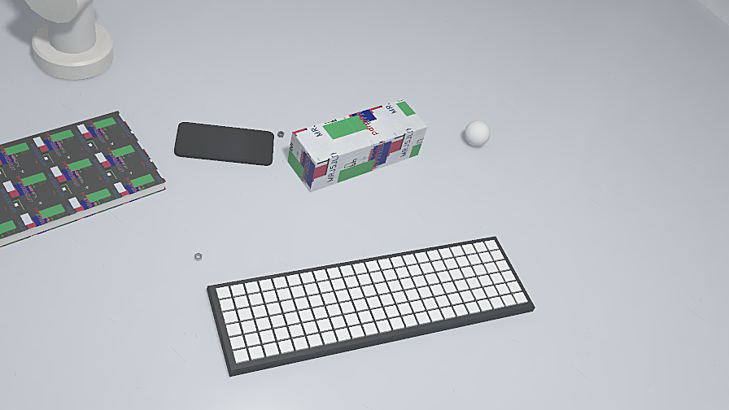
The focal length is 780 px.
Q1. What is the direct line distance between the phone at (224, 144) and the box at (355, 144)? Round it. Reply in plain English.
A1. It comes to 20 cm.

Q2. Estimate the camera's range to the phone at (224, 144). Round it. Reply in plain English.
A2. Looks like 120 cm.

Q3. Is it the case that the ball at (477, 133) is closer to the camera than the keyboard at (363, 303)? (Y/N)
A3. N

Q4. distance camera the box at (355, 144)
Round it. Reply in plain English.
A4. I'd estimate 117 cm.

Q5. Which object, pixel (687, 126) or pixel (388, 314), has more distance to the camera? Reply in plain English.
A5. Farther: pixel (687, 126)

